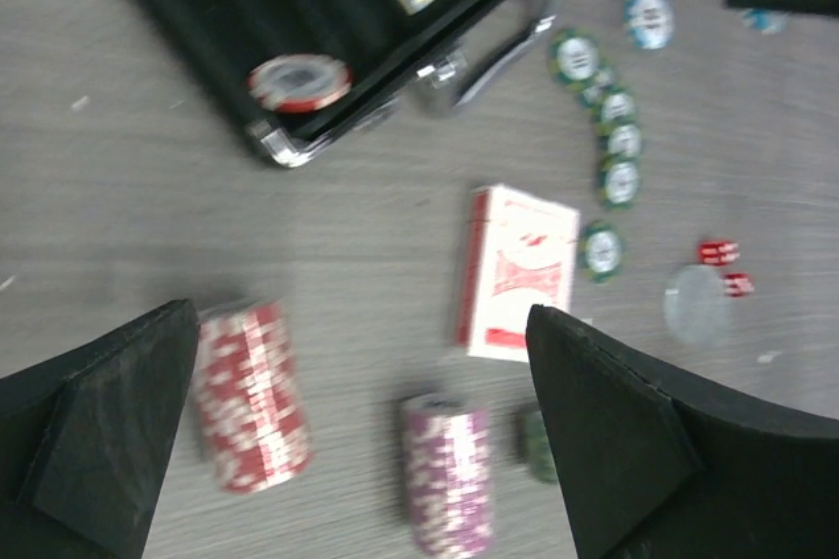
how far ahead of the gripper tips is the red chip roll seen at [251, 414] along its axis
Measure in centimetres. ~0.6 cm
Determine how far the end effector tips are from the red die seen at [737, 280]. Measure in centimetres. ~39.6 cm
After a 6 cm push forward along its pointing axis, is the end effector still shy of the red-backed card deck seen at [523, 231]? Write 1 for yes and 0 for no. 1
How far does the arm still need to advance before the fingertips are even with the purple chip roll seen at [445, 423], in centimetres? ~2.3 cm
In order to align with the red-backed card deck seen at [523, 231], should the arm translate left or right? Right
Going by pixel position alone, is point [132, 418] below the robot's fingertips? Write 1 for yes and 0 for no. 1
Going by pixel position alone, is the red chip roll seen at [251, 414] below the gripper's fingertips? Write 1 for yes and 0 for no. 1
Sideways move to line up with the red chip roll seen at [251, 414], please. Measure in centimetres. 4.1 cm left
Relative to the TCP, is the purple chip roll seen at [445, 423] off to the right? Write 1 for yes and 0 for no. 1
